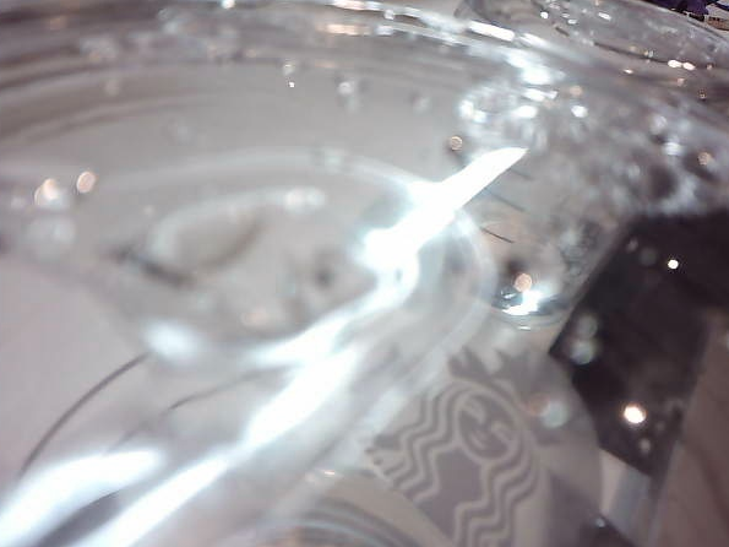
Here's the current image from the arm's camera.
### What distance is the spot at (718,12) from the camera at (mm)? Roughly is fine. Use a full sentence.
The spot at (718,12) sits 816 millimeters from the camera.

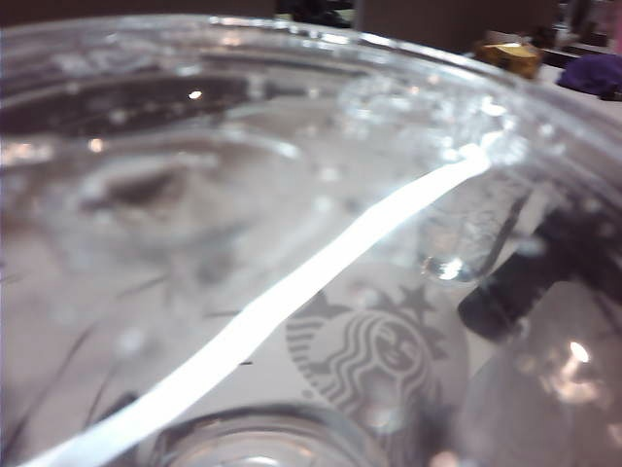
### What distance is the spot at (532,65) from the camera at (mm)? Roughly is fine. Use a full sentence.
The spot at (532,65) sits 929 millimeters from the camera.

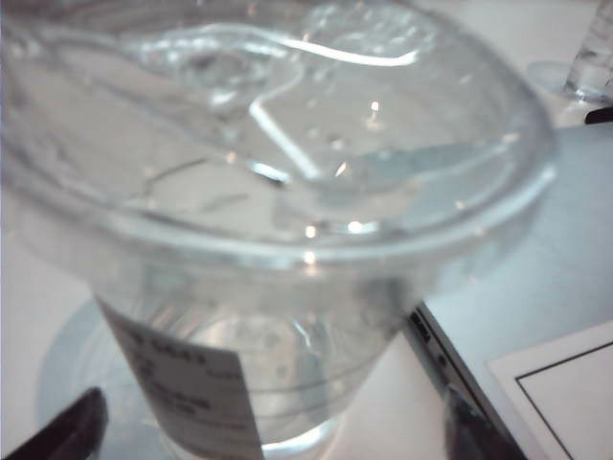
### What distance is the spot at (591,240) from the camera at (mm)? Roughly is fine. Use a full sentence.
The spot at (591,240) sits 219 millimeters from the camera.

